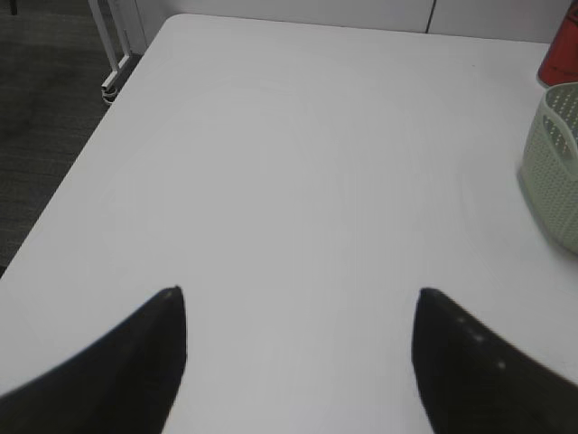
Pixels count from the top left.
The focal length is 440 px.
Of the surface at x=514, y=326 and the surface at x=497, y=139, the one with the larger depth is the surface at x=497, y=139.
Of the surface at x=547, y=408 and the surface at x=288, y=290, the one with the larger depth is the surface at x=288, y=290.
From where the picture was taken, the surface at x=545, y=252 is about 40 cm away.
The camera depth at the surface at x=518, y=252 is 40 cm.
